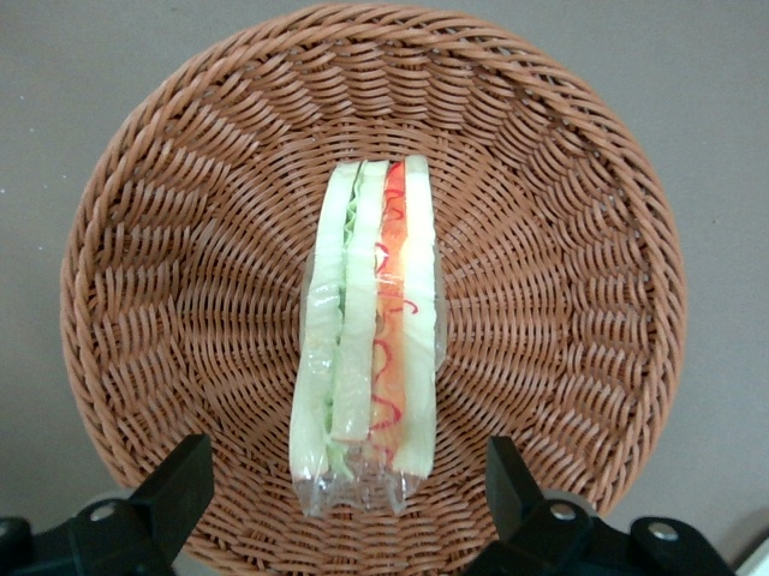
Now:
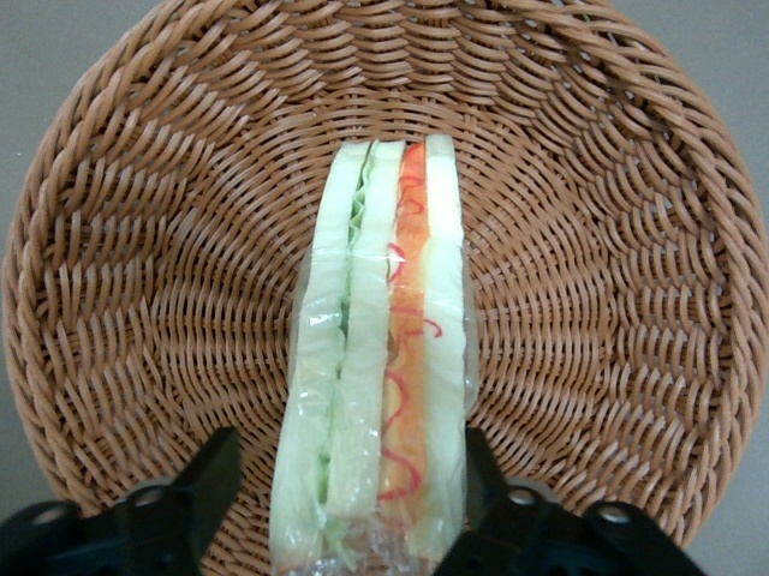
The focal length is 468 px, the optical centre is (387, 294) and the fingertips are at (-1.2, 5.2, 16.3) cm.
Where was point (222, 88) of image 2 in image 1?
[239, 120]
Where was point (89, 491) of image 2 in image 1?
[130, 456]
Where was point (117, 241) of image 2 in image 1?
[151, 247]
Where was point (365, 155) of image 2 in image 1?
[356, 173]
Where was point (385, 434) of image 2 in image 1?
[374, 384]
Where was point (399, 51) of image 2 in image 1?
[382, 88]
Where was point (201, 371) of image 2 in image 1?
[220, 357]
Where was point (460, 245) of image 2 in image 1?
[433, 243]
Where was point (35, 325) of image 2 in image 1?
[87, 317]
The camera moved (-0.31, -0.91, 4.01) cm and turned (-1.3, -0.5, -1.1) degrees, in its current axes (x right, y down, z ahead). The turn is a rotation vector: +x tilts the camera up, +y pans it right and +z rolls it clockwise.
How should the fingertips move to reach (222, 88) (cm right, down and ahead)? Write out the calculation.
In image 1: (239, 120)
Lens distortion: small
With the camera's turn undone = (239, 120) rotated by (1.3, 0.5, 1.1) degrees = (246, 105)
Parallax in x = 246 − 222 = 24 px
Pixels from centre = 246 − 387 = -141 px
Depth = (focal length × move right − pixels from centre × move ahead) / parallax = (468 × (-0.31) − (-141) × 4.01) / 24 = (-145.08 − (-565.41)) / 24 = 420.33 / 24 = 17.5 cm
Right of the camera = (x − centre x) × depth / focal length = (222 − 387) × 17.5 / 468 = -6.2 cm
Down from the camera = (y − centre y) × depth / focal length = (88 − 294) × 17.5 / 468 = -7.7 cm
From the fingertips = (right, down, depth) − fingertips = (-6.2, -7.7, 17.5) − (-1.2, 5.2, 16.3) = (-5.0, -12.9, 1.2) cm
Would the fingertips close on that exact spot? no
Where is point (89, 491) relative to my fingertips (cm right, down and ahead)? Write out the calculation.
In image 1: (130, 456)
Lens distortion: small
With the camera's turn undone = (130, 456) rotated by (1.3, 0.5, 1.1) degrees = (134, 439)
Parallax in y = 439 − 491 = -52 px
Pixels from centre = 439 − 294 = 145 px
Depth = (focal length × move down − pixels from centre × move ahead) / parallax = (468 × (-0.91) − 145 × 4.01) / (-52) = (-425.88 − 581.45) / (-52) = -1007.33 / (-52) = 19.4 cm
Right of the camera ≈ -12.5 cm
Down from the camera ≈ 8.3 cm
From the fingertips = (right, down, depth) − fingertips = (-12.5, 8.3, 19.4) − (-1.2, 5.2, 16.3) = (-11.3, 3.1, 3.1) cm
Would the fingertips close on that exact spot? no
